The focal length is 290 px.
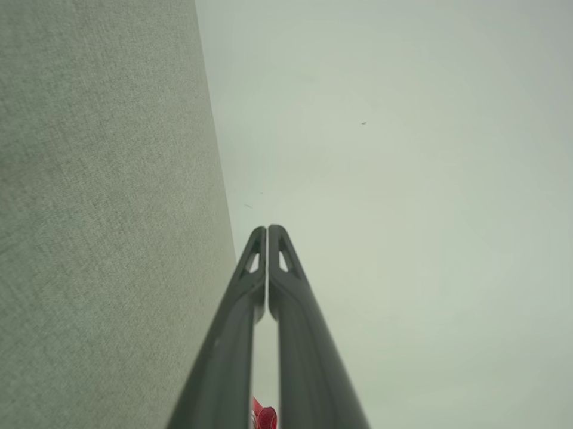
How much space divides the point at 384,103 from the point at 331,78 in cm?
10.9

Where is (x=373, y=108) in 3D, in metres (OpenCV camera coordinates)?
(0.161, -0.199, 0.561)

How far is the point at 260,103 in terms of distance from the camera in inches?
21.34

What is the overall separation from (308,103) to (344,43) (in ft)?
0.370

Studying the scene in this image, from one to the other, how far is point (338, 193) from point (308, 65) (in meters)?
0.252

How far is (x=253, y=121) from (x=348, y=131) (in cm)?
18.4

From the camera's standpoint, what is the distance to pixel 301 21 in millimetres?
489

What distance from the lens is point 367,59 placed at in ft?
1.721

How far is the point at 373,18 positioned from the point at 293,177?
303mm

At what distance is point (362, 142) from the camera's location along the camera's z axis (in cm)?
58.7

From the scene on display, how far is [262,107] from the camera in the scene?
0.545 m

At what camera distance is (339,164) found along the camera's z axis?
60.1 centimetres

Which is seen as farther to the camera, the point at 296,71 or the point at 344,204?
the point at 344,204

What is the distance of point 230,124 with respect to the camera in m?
0.558

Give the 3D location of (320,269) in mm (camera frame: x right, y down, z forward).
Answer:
(81, 131, 689)

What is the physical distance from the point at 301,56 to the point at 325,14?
7.2cm

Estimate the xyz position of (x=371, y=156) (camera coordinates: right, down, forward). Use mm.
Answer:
(168, -115, 596)

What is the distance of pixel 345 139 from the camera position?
0.582 metres

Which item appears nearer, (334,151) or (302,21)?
(302,21)

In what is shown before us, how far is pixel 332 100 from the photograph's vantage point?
550mm
